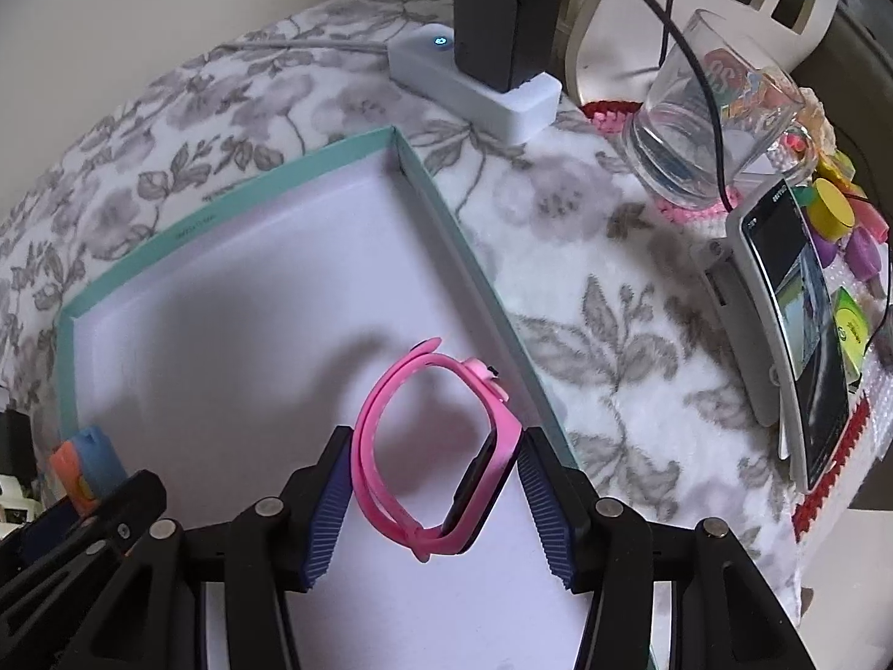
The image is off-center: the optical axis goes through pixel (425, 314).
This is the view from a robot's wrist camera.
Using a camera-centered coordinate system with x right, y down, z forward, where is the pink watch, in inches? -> (0.6, 1.5, 4.0)
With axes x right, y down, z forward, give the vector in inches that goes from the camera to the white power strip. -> (-0.3, -6.9, 7.4)
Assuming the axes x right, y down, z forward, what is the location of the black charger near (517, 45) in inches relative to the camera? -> (1.6, -5.5, 5.5)
